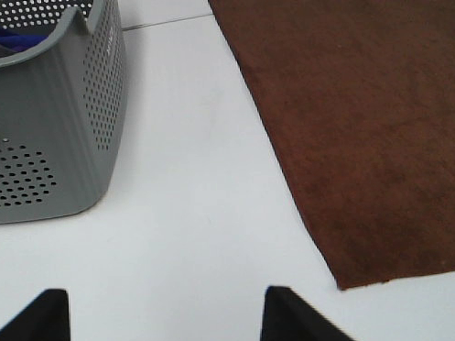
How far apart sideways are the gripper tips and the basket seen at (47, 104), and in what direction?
Left 8.9 centimetres
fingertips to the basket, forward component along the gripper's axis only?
About 26.3 centimetres
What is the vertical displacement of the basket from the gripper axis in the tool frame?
Up 1.5 centimetres
